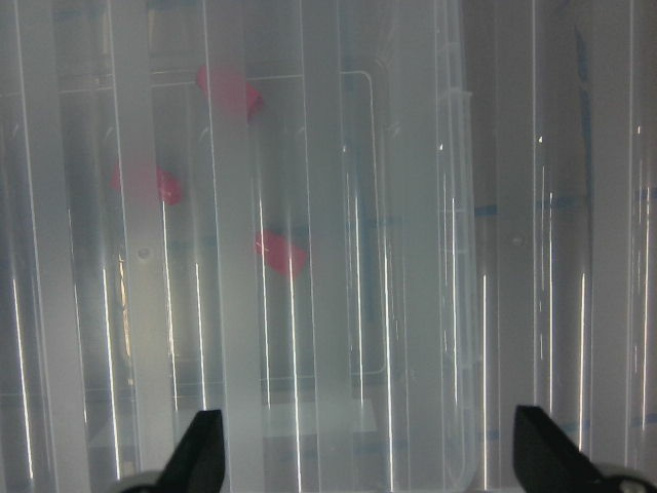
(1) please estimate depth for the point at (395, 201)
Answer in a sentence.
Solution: The distance from the camera to the point at (395, 201) is 307 millimeters.
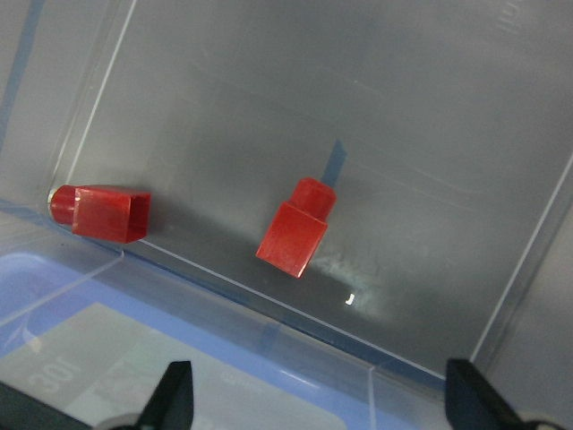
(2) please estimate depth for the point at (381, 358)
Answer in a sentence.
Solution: The distance from the camera to the point at (381, 358) is 288 millimeters.
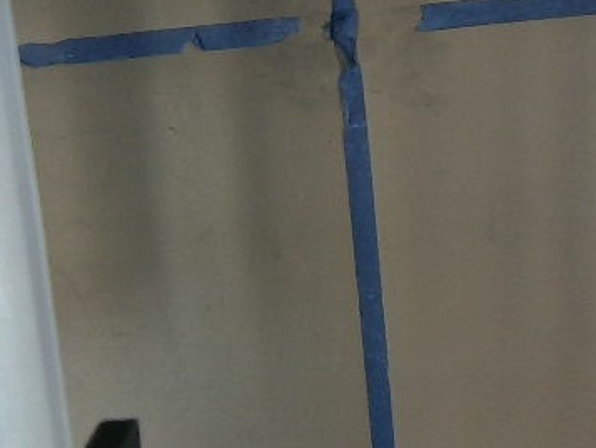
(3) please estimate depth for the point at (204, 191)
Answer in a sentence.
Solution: The distance from the camera to the point at (204, 191) is 320 millimeters.
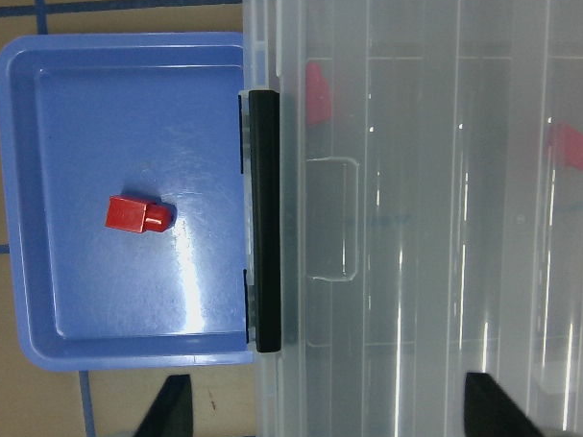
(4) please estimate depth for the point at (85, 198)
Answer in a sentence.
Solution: The distance from the camera to the point at (85, 198) is 465 millimeters.
